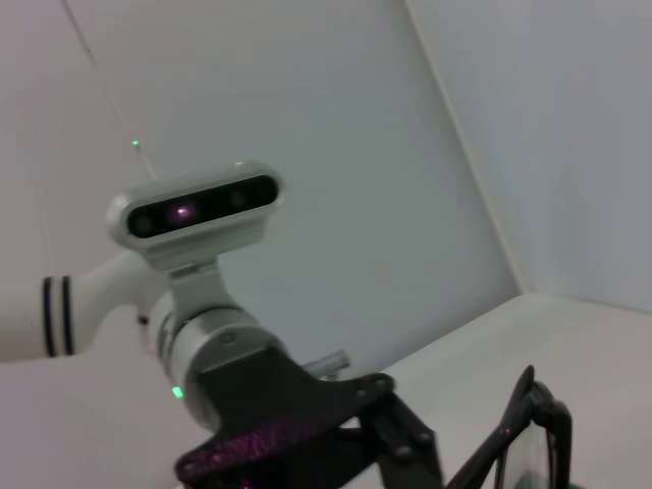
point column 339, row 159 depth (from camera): 71.1 centimeters
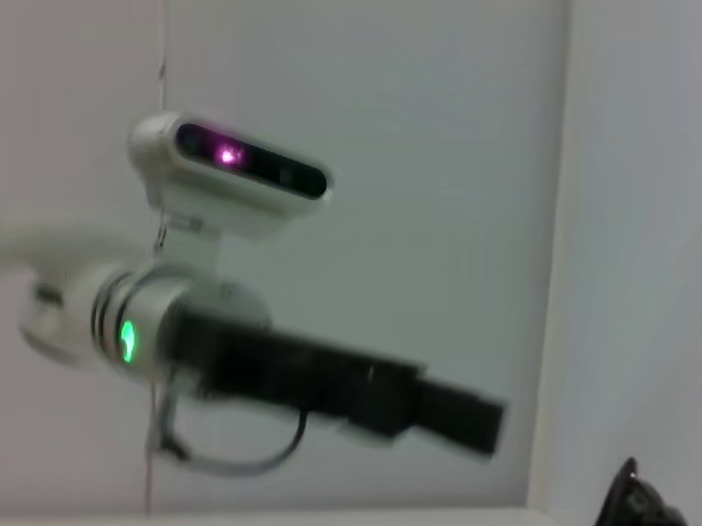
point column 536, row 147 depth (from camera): 75.1 centimeters
